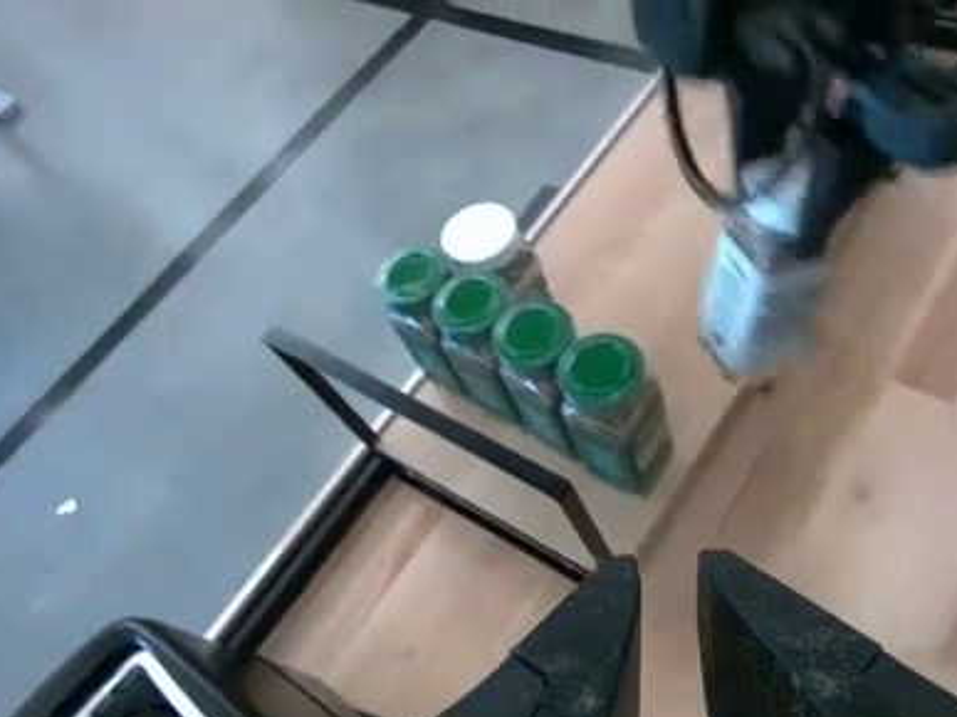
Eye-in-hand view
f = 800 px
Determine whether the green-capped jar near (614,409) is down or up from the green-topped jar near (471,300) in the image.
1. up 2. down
2. down
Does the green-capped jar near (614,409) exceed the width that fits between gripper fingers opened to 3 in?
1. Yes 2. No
2. No
